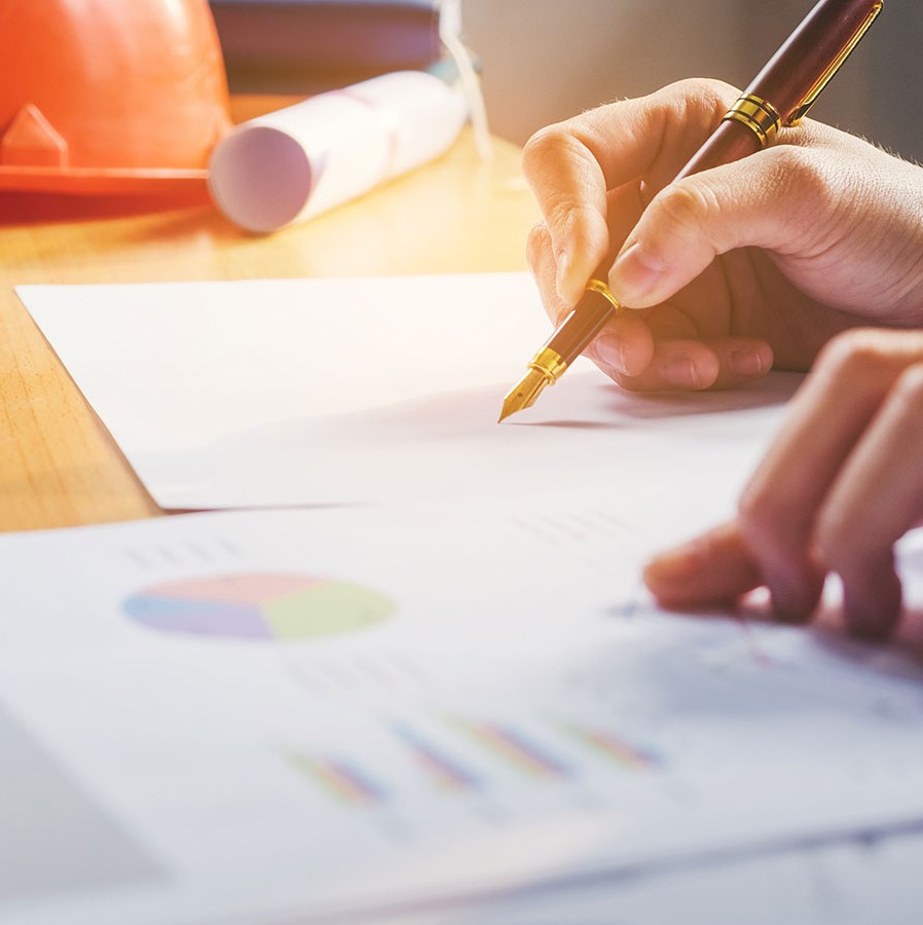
| the rolled blueprint located at <332, 147> depth from viewpoint | 1.049 meters |
| the rolled blueprint located at <332, 147> width estimate | 0.056 meters |
